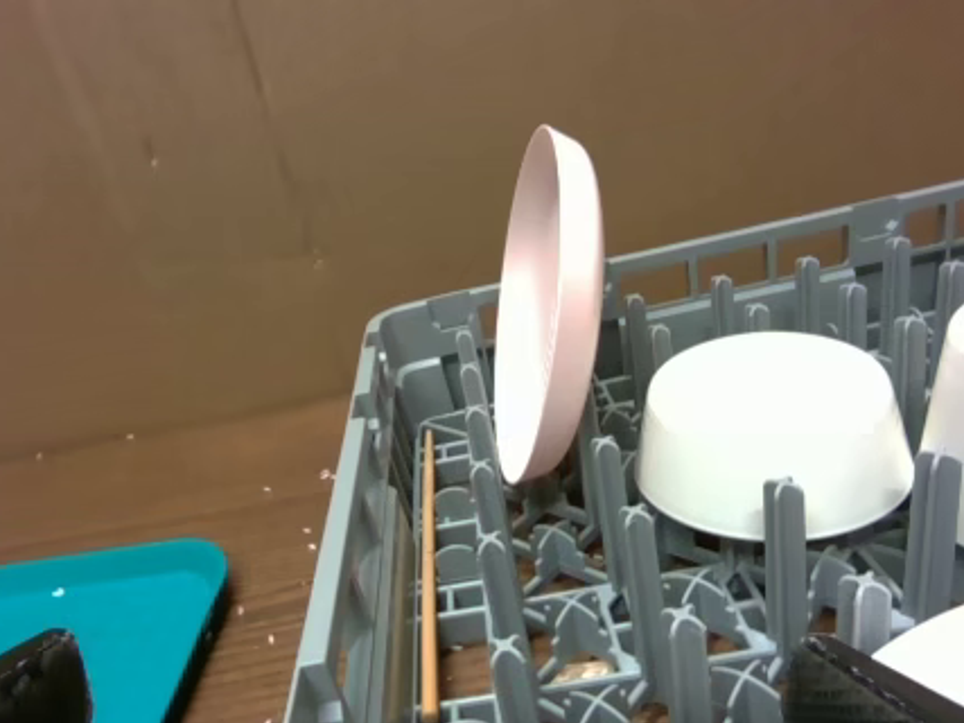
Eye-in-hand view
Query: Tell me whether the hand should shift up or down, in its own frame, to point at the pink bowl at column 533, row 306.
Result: down
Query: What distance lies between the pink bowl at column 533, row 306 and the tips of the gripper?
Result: 35.0 cm
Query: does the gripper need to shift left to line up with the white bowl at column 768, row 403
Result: nope
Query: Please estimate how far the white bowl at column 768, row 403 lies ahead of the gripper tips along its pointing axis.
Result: 19.8 cm
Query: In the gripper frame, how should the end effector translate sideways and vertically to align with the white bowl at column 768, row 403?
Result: right by 13.4 cm; down by 5.1 cm
